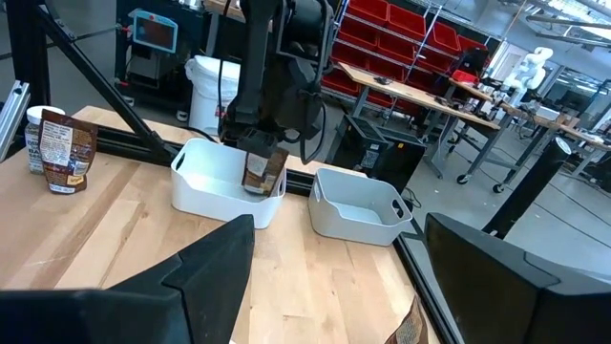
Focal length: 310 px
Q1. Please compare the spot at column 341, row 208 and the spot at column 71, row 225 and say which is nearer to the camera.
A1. spot at column 71, row 225

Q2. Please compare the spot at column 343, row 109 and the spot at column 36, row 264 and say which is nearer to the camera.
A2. spot at column 36, row 264

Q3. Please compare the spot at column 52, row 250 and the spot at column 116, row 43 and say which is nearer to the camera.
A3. spot at column 52, row 250

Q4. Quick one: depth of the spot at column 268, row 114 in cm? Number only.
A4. 48.4

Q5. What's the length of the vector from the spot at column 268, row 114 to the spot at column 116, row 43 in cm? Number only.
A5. 250.0

